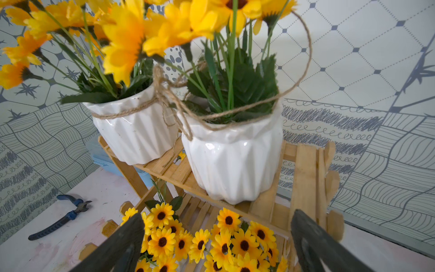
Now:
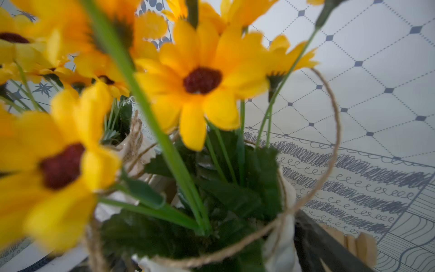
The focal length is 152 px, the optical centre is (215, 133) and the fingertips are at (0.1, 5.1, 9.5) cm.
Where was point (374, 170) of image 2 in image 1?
[344, 119]
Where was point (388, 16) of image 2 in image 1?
out of view
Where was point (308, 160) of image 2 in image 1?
[294, 117]
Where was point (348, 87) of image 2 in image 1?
[326, 48]
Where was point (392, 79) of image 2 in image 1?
[358, 40]
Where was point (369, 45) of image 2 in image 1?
[342, 11]
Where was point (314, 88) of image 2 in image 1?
[300, 51]
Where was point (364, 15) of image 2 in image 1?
out of view
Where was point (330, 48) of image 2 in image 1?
[313, 14]
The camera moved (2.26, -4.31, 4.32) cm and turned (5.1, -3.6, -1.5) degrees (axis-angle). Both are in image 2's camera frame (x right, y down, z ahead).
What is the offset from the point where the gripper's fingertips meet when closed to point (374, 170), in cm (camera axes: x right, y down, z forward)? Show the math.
Same point in image 1: (344, 119)
Lens distortion: small, but non-square pixels can throw off triangulation
Estimated depth ≈ 22.3 cm
Right of the camera ≈ 23.4 cm
Down from the camera ≈ 5.1 cm
From the fingertips = (right, down, depth) − fingertips = (23.4, 5.1, 22.3) − (0.1, 5.1, 9.5) = (23.3, 0.0, 12.8) cm
Between the fingers? no
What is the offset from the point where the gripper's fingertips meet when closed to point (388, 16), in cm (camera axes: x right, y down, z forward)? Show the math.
Same point in image 1: out of view, so can't triangulate
Estimated depth ≈ 15.2 cm
Right of the camera ≈ 17.4 cm
Down from the camera ≈ -10.9 cm
From the fingertips = (right, down, depth) − fingertips = (17.4, -10.9, 15.2) − (0.1, 5.1, 9.5) = (17.3, -16.0, 5.7) cm
Between the fingers? no
